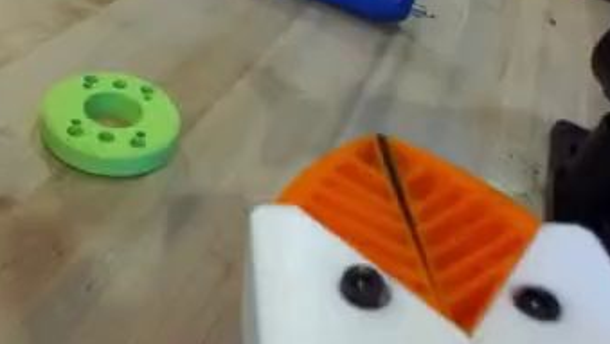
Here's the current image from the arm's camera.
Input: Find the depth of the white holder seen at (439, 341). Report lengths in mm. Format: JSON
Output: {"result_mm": 106}
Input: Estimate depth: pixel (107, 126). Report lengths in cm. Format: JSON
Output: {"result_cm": 39.1}
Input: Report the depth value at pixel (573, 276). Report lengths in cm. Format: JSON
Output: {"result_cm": 12.2}
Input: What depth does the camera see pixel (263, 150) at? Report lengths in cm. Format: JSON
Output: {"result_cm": 45.6}
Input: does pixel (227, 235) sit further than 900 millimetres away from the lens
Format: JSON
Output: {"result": false}
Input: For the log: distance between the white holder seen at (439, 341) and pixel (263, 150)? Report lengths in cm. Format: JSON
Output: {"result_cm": 35.5}
